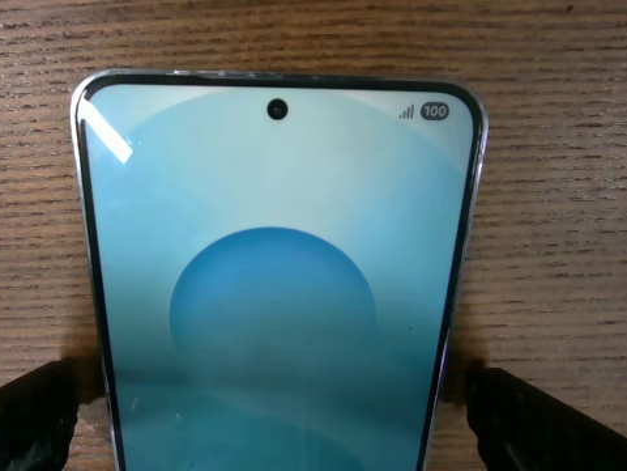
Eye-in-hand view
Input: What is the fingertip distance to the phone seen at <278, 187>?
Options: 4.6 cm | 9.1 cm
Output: 4.6 cm
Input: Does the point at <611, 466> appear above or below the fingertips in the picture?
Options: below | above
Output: below
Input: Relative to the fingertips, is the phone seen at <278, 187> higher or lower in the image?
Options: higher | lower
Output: higher
